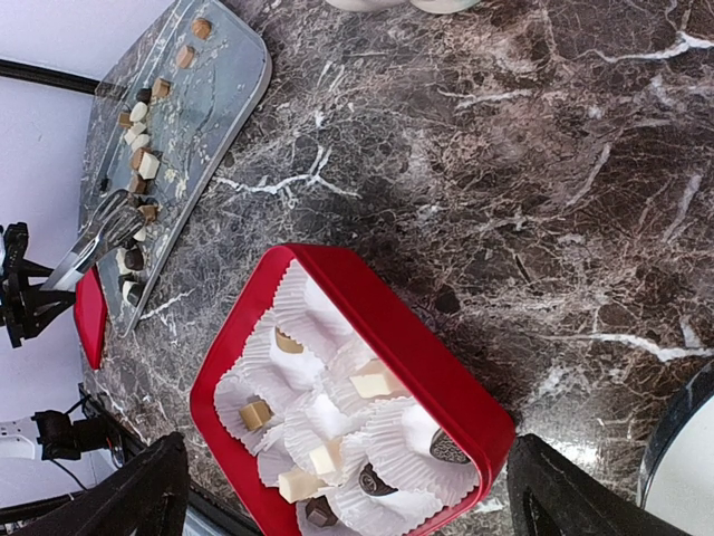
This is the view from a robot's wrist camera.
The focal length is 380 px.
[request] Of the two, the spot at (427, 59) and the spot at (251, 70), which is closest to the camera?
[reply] The closer one is the spot at (427, 59).
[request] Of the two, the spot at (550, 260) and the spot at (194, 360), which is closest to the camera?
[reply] The closer one is the spot at (550, 260).
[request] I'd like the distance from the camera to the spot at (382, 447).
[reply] Looks like 8.7 inches.
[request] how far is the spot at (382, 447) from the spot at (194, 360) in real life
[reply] About 9.8 inches apart.
